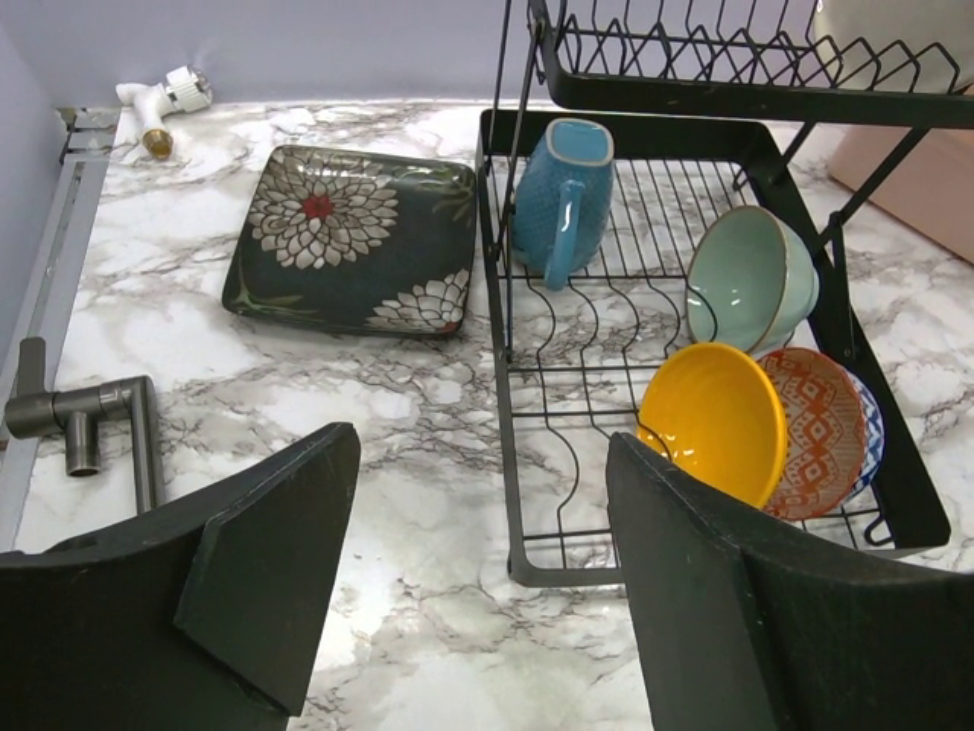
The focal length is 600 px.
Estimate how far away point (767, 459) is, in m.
0.35
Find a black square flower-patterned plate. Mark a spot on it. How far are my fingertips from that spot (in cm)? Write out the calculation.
Where the fingertips would meet: at (465, 448), depth ~ 14.9 cm
Black square flower-patterned plate: at (356, 242), depth ~ 52.1 cm
Forward = object depth - fingertip depth = 52.1 - 14.9 = 37.2 cm
Right of the fingertips ~ -11.1 cm
Down from the fingertips ~ -13.2 cm
Straight-line distance = sqrt(forward**2 + right**2 + down**2) = sqrt(37.2**2 + (-11.1)**2 + (-13.2)**2) = 41.0 cm
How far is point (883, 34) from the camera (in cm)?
35.5
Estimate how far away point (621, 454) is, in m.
0.14
